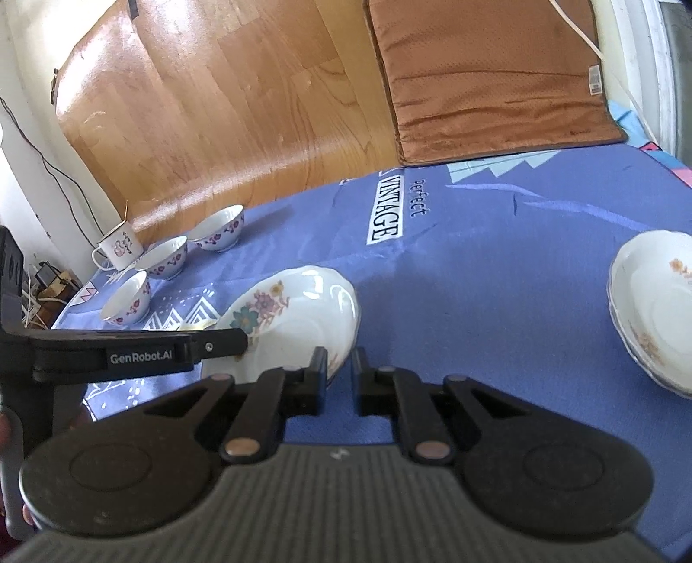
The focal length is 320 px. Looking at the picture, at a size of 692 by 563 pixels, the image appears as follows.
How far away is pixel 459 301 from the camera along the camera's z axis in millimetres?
202

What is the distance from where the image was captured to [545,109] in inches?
14.69

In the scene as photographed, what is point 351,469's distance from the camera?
51mm

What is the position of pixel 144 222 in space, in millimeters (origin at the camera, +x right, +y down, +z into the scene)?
(-478, -137, 694)

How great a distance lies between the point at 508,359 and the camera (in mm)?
156

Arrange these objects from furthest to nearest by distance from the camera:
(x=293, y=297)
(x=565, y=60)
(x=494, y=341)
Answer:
(x=565, y=60), (x=293, y=297), (x=494, y=341)

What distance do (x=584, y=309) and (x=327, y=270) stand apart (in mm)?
162

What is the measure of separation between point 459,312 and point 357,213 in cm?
20.6

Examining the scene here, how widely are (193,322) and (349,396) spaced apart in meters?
0.209

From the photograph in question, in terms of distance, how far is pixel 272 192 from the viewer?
562 millimetres

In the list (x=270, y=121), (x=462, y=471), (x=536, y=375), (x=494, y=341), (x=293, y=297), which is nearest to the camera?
(x=462, y=471)

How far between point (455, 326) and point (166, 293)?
37.1 centimetres

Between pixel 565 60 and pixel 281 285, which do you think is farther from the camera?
pixel 565 60

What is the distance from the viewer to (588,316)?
0.486ft

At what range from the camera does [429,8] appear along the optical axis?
0.325 meters

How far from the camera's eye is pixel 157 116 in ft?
1.730

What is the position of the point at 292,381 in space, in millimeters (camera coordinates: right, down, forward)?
(-14, 32, 96)

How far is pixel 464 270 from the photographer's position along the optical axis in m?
0.221

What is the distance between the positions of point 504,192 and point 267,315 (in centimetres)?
25.1

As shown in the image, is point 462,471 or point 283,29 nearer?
point 462,471

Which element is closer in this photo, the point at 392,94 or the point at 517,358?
the point at 517,358

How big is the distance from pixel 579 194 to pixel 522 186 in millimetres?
63

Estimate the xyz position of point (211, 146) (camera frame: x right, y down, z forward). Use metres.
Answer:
(-0.245, -0.258, 0.562)
